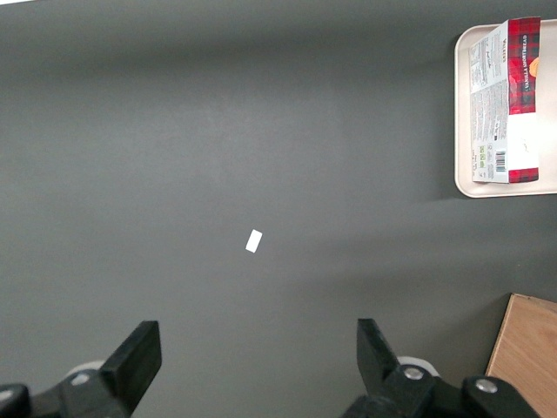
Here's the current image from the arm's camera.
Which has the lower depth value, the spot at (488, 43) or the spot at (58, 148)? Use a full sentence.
In this photo, of the spot at (488, 43) and the spot at (58, 148), the one closer to the camera is the spot at (488, 43).

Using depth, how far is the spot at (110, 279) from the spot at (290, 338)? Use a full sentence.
The real-world distance between the spot at (110, 279) and the spot at (290, 338) is approximately 0.338 meters.

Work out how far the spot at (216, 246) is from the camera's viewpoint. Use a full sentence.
The spot at (216, 246) has a depth from the camera of 0.586 meters.

